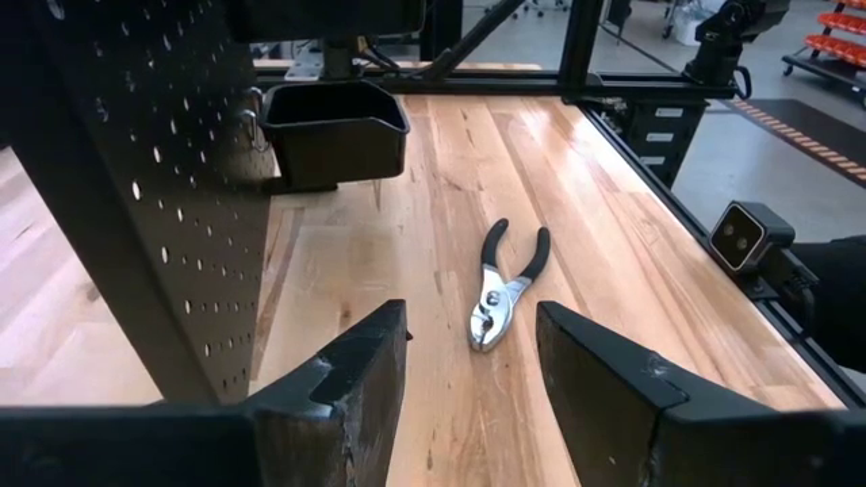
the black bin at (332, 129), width 10.6 centimetres
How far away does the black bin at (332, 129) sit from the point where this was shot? 31.5 centimetres
